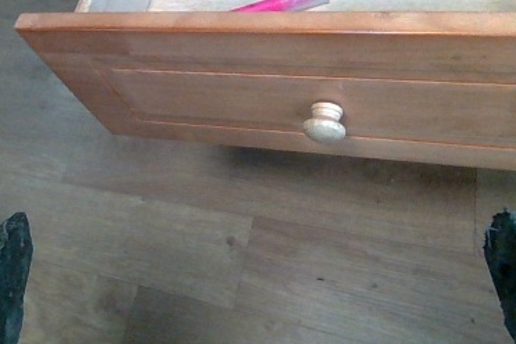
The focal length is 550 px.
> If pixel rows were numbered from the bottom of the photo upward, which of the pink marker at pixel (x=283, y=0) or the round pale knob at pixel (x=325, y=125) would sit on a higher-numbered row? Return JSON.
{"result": "the pink marker"}
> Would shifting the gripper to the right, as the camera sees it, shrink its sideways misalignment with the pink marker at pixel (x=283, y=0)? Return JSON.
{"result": "yes"}
